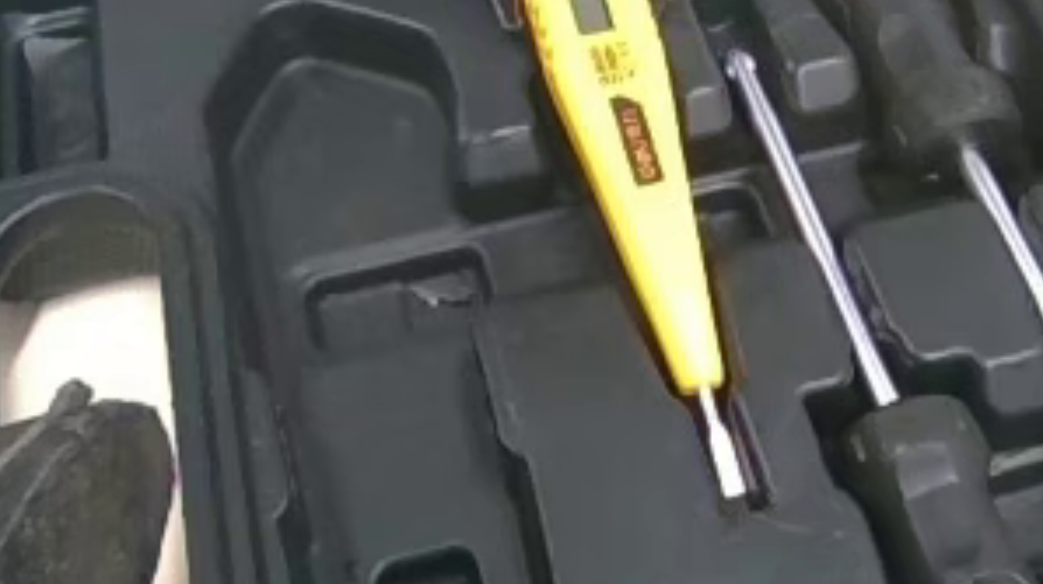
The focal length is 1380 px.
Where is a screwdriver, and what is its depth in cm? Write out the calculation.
Pixel: (589, 12)
Edges: (579, 153), (675, 123)
Size in pixels = √((675 − 579)² + (153 − 123)²) = 101 px
Physical size ≈ 1.5 cm
Depth = focal length × physical size ÷ size in pixels = 1380 × 1.5 ÷ 101 = 20.5 cm
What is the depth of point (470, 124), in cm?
21.5
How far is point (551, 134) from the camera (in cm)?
21.8
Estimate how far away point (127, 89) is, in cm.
22.2
